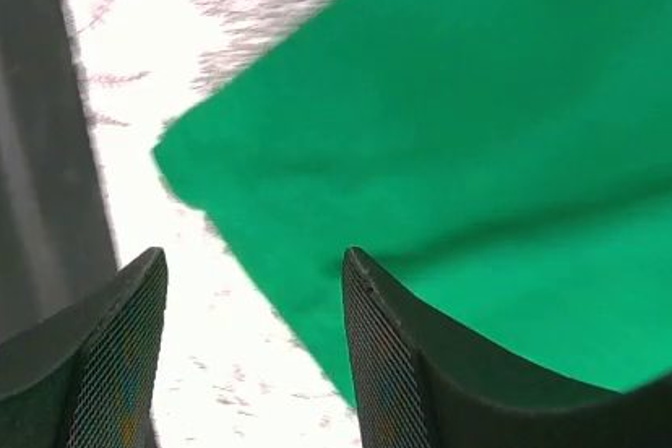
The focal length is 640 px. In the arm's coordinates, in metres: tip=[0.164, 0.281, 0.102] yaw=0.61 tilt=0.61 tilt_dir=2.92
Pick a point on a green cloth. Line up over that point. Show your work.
Green cloth: at (529, 116)
Going straight down, the gripper lands at: (366, 138)
Offset right in the picture ≈ 0.052 m
Offset up in the picture ≈ 0.016 m
Picture right, in the arm's axes = (cos(yaw), sin(yaw)) = (cos(0.61), sin(0.61)) = (0.820, 0.573)
Picture up, in the arm's axes = (-sin(yaw), cos(yaw)) = (-0.573, 0.820)
Move = offset right × picture right + offset up × picture up = 0.052 × (0.820, 0.573) + 0.016 × (-0.573, 0.820) = (0.033, 0.043) m
Goal = tip + move = (0.164, 0.281) + (0.033, 0.043) = (0.197, 0.324) m
Distance to move = √(0.033² + 0.043²) = 0.054 m
Lined up already (within 0.02 m)? 0.054 ≥ 0.02, so no
